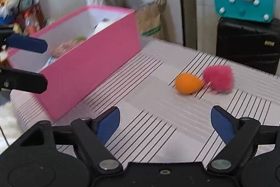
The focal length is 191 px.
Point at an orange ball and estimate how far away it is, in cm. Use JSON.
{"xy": [189, 84], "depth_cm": 34.7}
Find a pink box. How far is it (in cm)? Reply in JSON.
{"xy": [90, 66], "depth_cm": 37.0}
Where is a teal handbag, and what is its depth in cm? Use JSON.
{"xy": [244, 0], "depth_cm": 78.9}
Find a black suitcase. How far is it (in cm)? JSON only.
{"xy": [249, 46], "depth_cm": 87.2}
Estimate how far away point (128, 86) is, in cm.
39.5
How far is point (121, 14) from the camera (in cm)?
45.7
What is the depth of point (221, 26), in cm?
91.4
